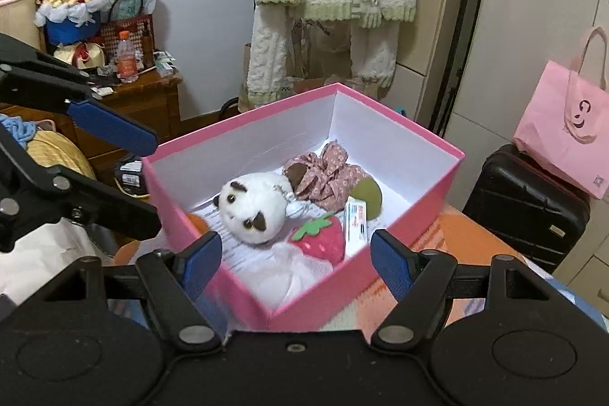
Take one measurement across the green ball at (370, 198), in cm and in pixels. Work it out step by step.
True size ≈ 4.7 cm
Edges: (358, 182), (381, 212)
Apparent size = √((381 − 358)² + (212 − 182)²) = 38 px
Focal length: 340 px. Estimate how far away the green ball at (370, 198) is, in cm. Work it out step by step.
Distance from the camera = focal length × true size / apparent size = 340 × 4.7 / 38 = 42.1 cm
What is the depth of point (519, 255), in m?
0.374
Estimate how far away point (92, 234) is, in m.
0.760
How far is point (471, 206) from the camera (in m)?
0.868
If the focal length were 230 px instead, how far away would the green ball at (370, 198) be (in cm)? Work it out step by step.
Distance from the camera = focal length × true size / apparent size = 230 × 4.7 / 38 = 28.4 cm
